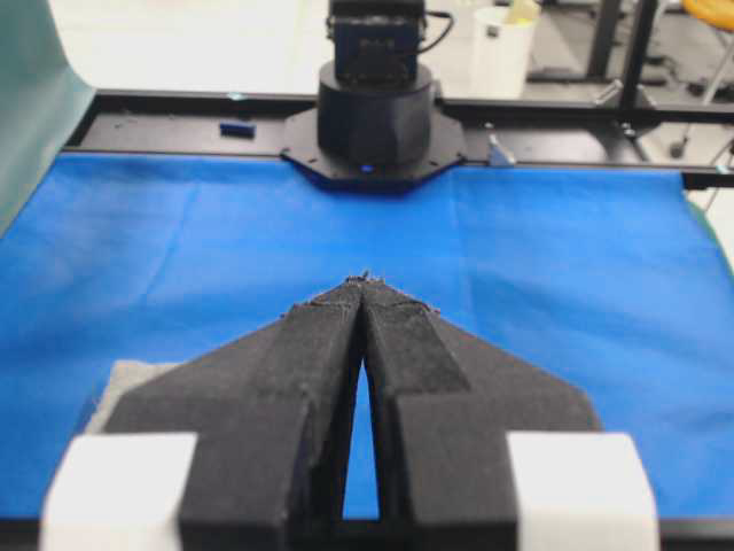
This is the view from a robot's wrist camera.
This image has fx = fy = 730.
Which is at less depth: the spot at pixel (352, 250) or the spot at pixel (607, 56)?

The spot at pixel (352, 250)

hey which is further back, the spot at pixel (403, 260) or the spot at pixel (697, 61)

The spot at pixel (697, 61)

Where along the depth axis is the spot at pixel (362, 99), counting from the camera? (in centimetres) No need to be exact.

68 cm

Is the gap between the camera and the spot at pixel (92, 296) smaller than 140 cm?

Yes

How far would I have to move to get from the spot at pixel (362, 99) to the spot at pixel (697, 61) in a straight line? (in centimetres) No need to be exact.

280 cm

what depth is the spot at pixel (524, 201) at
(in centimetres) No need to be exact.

71 cm

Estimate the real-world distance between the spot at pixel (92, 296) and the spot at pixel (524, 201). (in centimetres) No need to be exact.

41 cm

